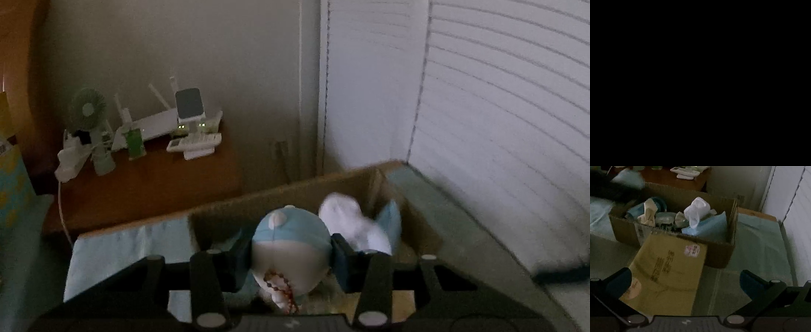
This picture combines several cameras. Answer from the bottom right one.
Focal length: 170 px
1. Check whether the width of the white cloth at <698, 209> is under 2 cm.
No
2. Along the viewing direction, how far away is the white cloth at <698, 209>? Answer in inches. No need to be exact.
12 in
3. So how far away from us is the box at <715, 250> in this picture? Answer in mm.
260 mm
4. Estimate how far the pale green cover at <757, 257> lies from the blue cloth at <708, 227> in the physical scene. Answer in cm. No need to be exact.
12 cm
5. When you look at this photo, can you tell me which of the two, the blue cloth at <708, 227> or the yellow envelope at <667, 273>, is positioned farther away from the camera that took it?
The blue cloth
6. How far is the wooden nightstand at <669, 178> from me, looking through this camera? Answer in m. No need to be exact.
0.71 m
